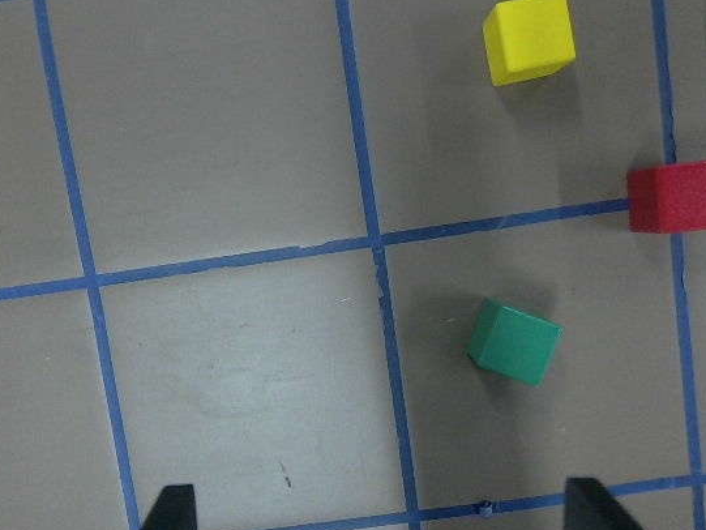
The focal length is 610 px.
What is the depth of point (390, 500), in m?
0.518
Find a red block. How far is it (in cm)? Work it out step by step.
Pixel: (674, 197)
Opposite edges: (674, 165), (680, 231)
Span in the image = √((680 − 674)² + (231 − 165)²) = 66 px
True span ≈ 4.8 cm
Depth = focal length × true span ÷ span in the image = 610 × 4.8 ÷ 66 = 44.4 cm
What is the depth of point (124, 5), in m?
0.481
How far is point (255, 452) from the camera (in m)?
0.517
